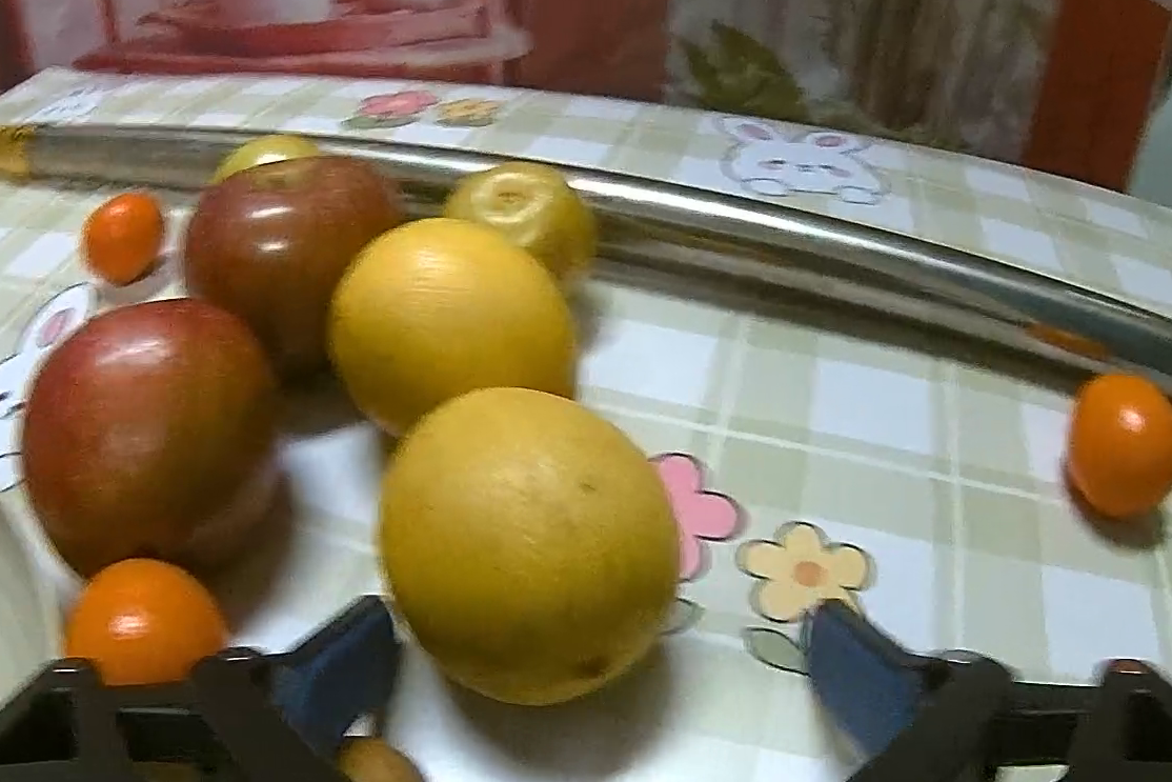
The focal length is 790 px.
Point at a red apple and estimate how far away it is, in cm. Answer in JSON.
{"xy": [149, 415], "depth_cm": 13.9}
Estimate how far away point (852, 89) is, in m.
0.533
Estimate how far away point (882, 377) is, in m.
0.224
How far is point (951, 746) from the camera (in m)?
0.073
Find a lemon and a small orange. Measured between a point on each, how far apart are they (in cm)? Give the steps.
Lemon: at (529, 534), depth ≈ 10.9 cm
Small orange: at (1125, 453), depth ≈ 17.2 cm
Difference in the image plane ≈ 14.6 cm
Depth difference = 17.2 - 10.9 = 6.3 cm
Straight-line distance = sqrt(difference in the image plane^2 + depth difference^2) = sqrt(14.6^2 + 6.3^2) = 15.9 cm
